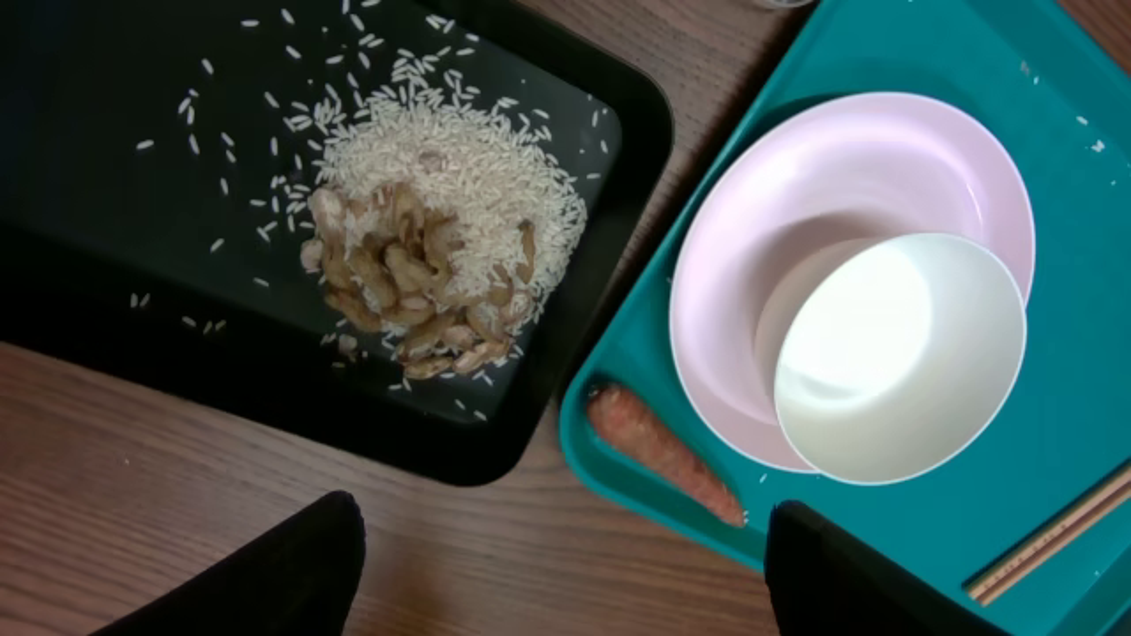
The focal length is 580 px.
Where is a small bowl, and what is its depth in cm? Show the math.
Position in the image: (896, 364)
Edges: (888, 240), (910, 477)
Span in pixels = √((910 − 888)² + (477 − 240)²) = 238 px
Real span ≈ 11.5 cm
Distance = focal length × real span ÷ span in pixels = 580 × 11.5 ÷ 238 = 28.0 cm
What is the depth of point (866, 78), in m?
0.261
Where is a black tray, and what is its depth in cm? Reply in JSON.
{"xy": [115, 212], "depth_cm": 23.3}
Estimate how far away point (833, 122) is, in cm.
25.2
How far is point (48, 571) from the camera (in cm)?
27.8
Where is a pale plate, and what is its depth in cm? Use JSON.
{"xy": [880, 166], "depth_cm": 26.7}
